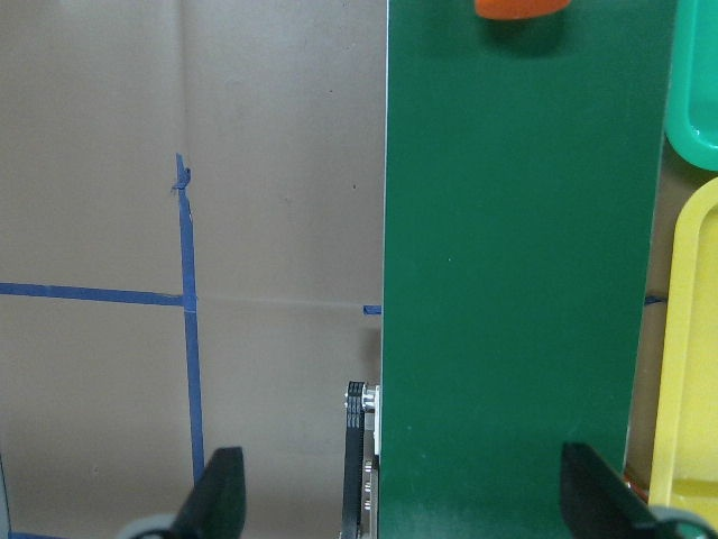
How far do the fingertips need to slide left or right to match up with the yellow tray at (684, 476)? I need it in inches.
8.8 inches right
would 5 inches of forward travel leave the gripper short of the yellow tray
yes
Looking through the wrist camera, do I go up or down to face the yellow tray head-on?
down
